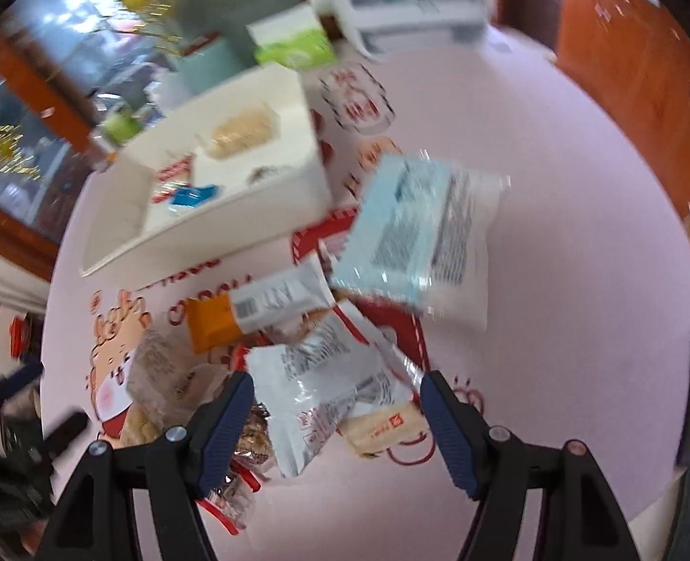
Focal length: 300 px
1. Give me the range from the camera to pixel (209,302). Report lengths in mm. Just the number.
229
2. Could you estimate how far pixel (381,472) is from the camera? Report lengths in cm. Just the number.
19.1
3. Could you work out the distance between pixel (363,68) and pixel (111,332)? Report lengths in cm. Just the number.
56.6
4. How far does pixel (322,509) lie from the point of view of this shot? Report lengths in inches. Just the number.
7.3
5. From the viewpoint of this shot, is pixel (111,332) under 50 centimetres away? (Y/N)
Y
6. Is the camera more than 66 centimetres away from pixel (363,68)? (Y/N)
N
